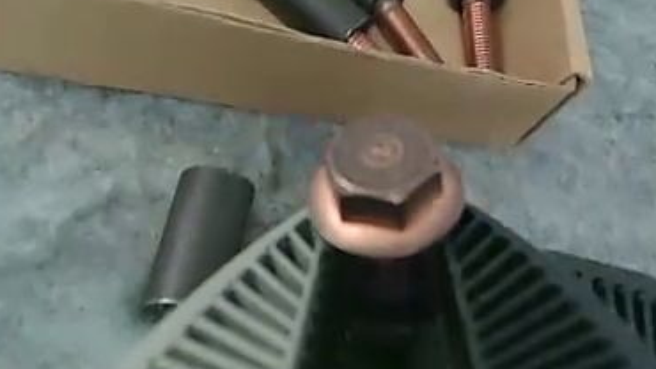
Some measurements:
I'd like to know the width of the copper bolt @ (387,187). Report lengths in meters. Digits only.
0.020
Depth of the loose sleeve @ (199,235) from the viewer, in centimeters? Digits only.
15.5
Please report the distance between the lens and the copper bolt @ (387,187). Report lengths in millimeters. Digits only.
108
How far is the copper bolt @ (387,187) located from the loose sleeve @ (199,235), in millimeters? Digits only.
63
